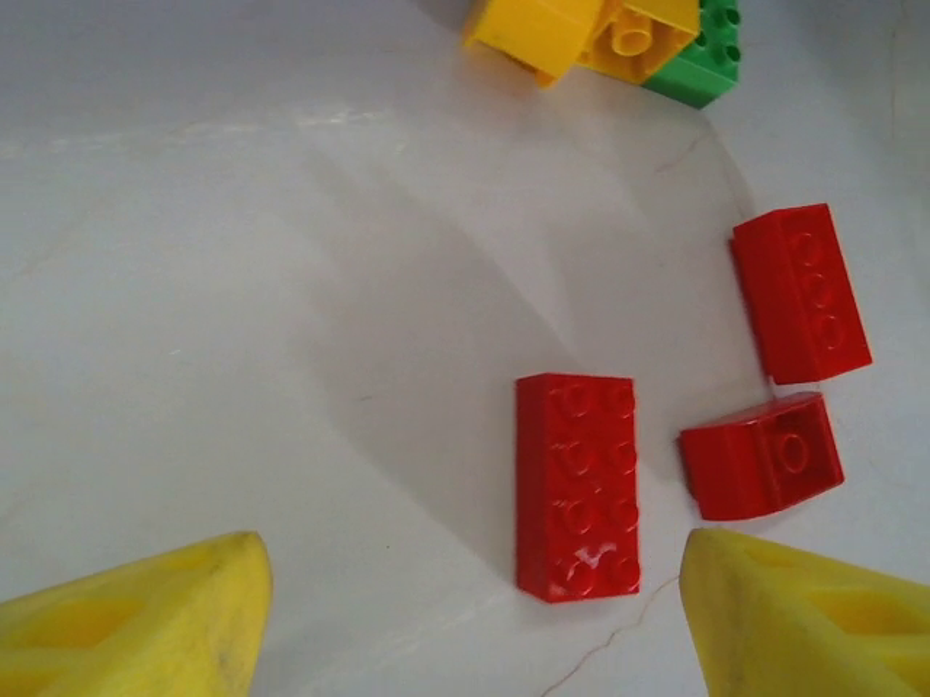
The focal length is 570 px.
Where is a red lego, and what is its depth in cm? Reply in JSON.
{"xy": [576, 434], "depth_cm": 16.3}
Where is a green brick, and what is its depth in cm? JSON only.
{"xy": [702, 71], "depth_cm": 21.0}
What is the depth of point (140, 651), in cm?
6.0
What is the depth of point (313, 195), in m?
0.16
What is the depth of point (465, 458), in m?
0.17
